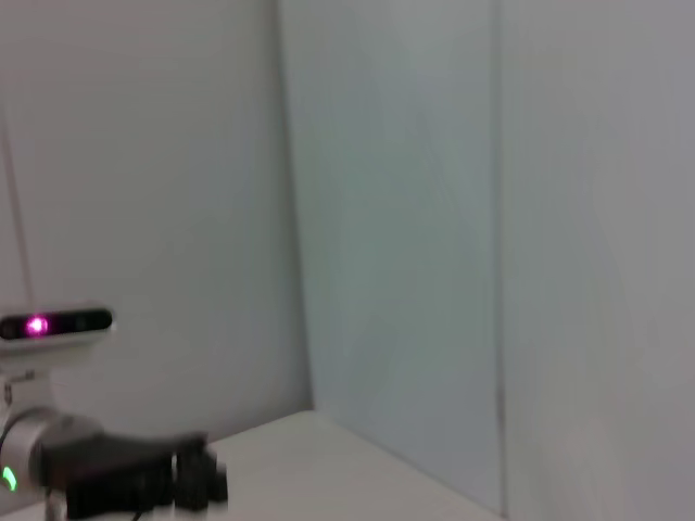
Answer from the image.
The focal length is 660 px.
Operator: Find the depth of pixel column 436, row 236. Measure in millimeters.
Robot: 721 millimeters.
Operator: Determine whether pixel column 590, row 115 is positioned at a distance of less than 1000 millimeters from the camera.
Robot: Yep.
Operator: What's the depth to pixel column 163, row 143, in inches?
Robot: 33.5 inches.
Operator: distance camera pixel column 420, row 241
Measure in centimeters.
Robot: 74.4 centimeters.
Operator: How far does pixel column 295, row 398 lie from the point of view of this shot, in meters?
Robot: 1.025 meters.
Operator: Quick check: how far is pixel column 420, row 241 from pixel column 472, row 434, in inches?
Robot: 8.8 inches.
